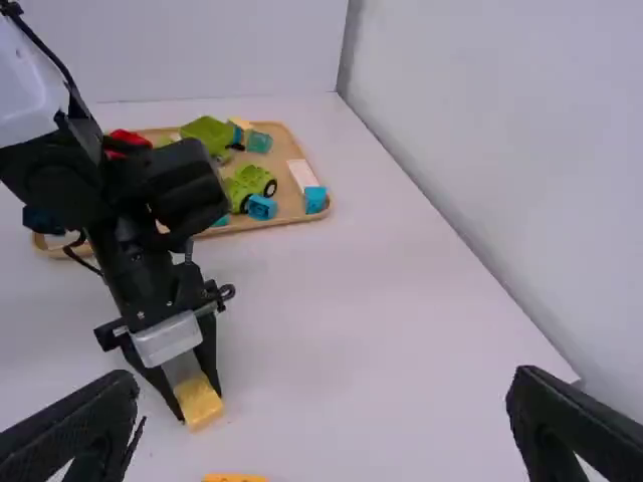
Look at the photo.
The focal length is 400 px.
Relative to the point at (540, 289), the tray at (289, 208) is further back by 7.5cm.
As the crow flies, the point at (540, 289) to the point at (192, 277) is 42.2cm.
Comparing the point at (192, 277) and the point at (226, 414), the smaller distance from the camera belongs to the point at (192, 277).
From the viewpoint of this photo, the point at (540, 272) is 49.1cm away.
